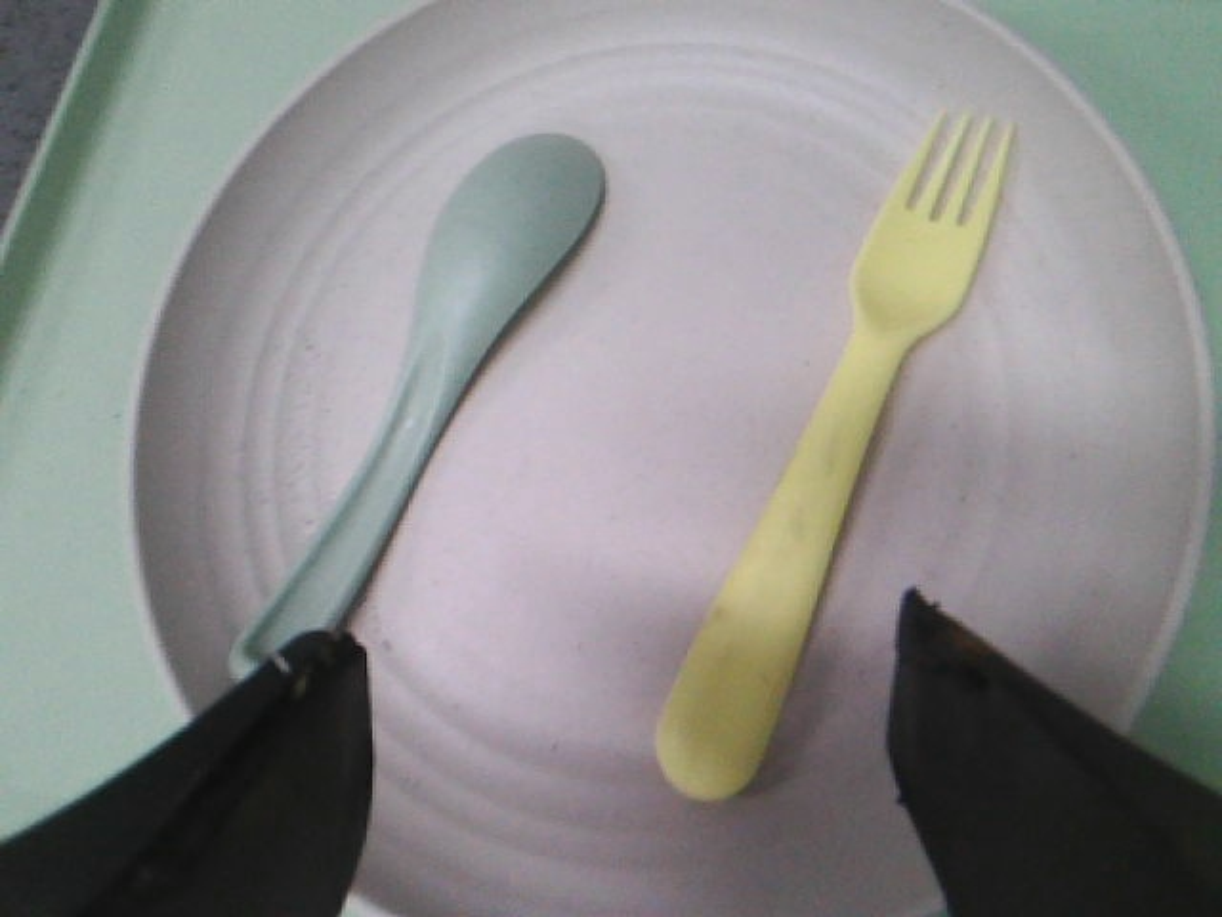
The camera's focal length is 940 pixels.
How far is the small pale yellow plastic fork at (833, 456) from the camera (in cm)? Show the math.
True size ≈ 16.0 cm
Opposite edges: (687, 795), (976, 127)
Apparent size = √((976 - 687)² + (795 - 127)²) = 728 px
Depth = focal length · true size / apparent size = 940 · 16.0 / 728 = 20.7 cm
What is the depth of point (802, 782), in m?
0.19
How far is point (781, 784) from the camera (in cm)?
19.1
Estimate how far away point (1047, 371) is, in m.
0.20
